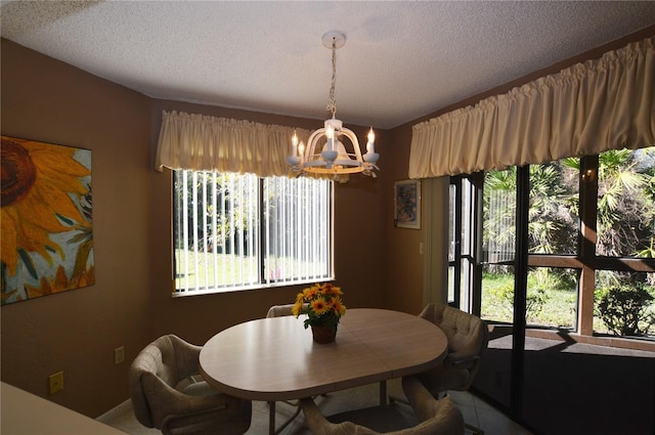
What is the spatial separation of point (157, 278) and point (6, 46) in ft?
6.10

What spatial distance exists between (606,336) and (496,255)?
0.84m

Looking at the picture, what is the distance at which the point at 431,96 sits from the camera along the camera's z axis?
2684mm

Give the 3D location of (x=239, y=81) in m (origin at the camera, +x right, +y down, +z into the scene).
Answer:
(-0.68, -1.06, 2.37)

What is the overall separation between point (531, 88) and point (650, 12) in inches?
23.7

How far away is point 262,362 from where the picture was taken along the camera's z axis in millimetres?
1626

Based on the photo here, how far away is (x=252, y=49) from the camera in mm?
1886

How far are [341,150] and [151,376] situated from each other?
1510 mm

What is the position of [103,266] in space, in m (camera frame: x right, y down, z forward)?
(-1.71, 0.38, 2.32)

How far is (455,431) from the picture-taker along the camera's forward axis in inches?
48.7

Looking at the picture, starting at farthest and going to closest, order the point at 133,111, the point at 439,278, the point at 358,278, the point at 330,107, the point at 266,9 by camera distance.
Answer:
the point at 358,278 → the point at 439,278 → the point at 133,111 → the point at 330,107 → the point at 266,9

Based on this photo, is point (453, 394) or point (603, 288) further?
point (453, 394)

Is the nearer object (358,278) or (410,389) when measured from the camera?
(410,389)

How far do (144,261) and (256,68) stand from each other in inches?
74.1

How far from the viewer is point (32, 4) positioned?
1.48 metres

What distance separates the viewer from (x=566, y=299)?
2.20 meters

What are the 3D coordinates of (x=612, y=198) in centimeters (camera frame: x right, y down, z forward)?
(177, -12, 189)

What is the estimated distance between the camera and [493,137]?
7.55 ft

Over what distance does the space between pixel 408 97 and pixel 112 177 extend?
2.55 meters

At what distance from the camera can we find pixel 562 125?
1.89 meters

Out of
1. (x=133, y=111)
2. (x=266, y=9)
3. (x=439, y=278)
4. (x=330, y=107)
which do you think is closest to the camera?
(x=266, y=9)

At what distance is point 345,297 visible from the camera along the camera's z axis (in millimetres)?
3582

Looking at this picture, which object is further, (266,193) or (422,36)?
(266,193)
